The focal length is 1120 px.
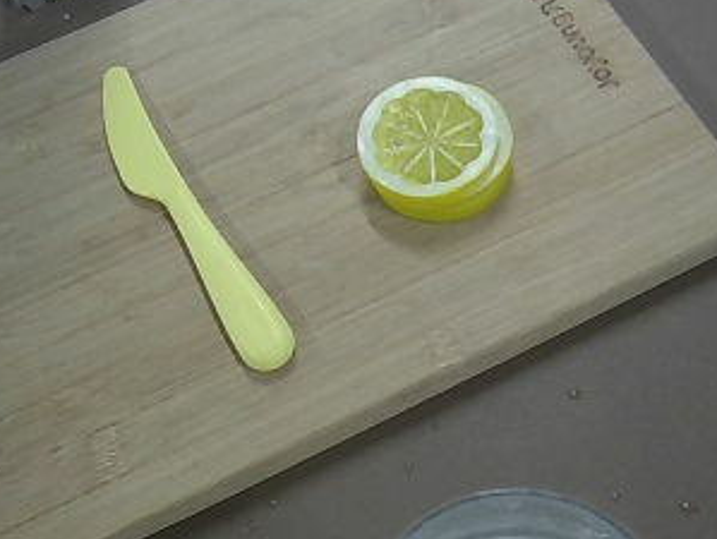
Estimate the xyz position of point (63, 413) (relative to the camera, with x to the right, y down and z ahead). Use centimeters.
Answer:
(-11.4, 5.6, 43.7)

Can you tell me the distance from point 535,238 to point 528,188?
0.02 metres

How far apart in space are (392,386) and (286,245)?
78 millimetres

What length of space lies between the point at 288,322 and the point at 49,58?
0.18 m

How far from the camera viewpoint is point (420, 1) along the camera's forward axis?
519 mm

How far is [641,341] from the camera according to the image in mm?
438

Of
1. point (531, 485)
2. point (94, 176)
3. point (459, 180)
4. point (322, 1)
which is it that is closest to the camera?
point (531, 485)

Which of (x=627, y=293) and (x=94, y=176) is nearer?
(x=627, y=293)

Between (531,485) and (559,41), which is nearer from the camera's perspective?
(531,485)

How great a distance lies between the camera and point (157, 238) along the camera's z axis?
0.47 metres

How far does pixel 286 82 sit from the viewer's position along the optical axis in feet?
1.65

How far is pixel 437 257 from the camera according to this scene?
1.477 feet

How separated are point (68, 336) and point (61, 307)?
0.01 m

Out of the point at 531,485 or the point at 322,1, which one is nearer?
the point at 531,485

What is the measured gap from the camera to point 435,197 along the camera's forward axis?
0.44 m

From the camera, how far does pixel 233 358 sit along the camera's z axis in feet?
1.44

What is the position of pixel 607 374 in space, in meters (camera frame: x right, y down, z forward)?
(0.098, 0.041, 0.432)

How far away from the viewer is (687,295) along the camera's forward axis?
445mm

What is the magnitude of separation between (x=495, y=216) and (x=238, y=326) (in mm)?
113

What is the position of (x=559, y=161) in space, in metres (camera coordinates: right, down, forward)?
(0.084, -0.045, 0.465)

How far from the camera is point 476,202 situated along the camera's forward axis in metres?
0.45

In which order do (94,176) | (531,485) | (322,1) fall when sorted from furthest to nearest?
(322,1) → (94,176) → (531,485)

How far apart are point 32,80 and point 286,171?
0.13m
